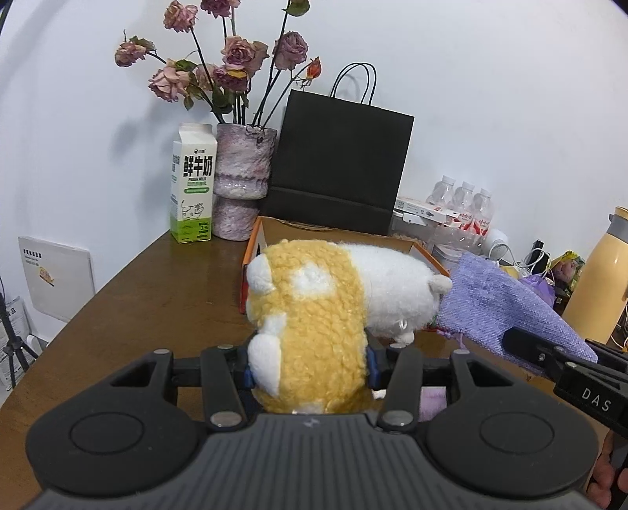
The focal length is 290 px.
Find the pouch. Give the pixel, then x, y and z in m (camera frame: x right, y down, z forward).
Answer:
(506, 301), at (0.146, 0.030, 0.184)

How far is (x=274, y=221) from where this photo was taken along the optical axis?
1.843 ft

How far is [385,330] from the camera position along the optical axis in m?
0.155

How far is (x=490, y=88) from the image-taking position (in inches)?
22.28

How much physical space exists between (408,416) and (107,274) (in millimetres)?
971

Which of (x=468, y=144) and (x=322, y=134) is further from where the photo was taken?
(x=468, y=144)

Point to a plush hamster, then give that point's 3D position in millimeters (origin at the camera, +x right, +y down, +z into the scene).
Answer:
(333,298), at (9, 16, 127)

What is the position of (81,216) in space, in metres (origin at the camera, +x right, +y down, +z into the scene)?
(-0.706, -0.137, 0.683)

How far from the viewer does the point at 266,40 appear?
0.533m

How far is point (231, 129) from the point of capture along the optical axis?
1.663 feet

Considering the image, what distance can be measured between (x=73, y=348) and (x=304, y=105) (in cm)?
55.0

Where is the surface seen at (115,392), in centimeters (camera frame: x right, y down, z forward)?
(-5.3, 3.5, 5.9)

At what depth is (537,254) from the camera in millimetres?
721

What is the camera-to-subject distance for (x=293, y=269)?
0.132 m

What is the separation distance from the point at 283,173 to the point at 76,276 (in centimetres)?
79.4

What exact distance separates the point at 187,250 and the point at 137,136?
1.245ft

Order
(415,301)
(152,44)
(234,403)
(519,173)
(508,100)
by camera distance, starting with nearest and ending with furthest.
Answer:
(234,403), (415,301), (152,44), (508,100), (519,173)

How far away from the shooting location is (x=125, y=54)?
0.362 metres

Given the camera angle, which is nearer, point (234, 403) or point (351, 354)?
point (234, 403)
